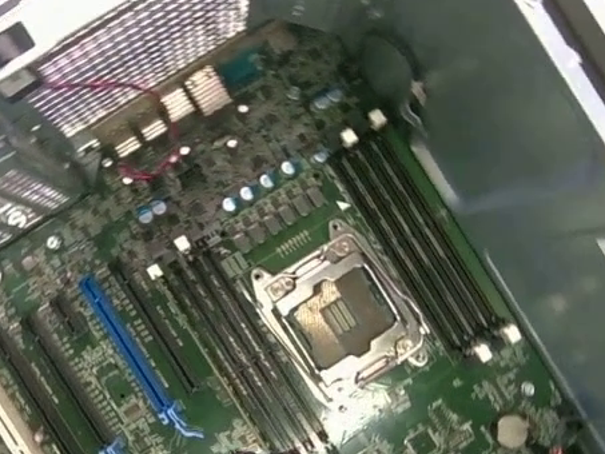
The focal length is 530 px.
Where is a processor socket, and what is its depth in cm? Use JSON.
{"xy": [337, 310], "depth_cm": 32.0}
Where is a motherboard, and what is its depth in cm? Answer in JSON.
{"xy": [281, 293], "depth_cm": 31.4}
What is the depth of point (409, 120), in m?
0.308
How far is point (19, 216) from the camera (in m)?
0.285
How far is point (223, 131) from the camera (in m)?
0.321
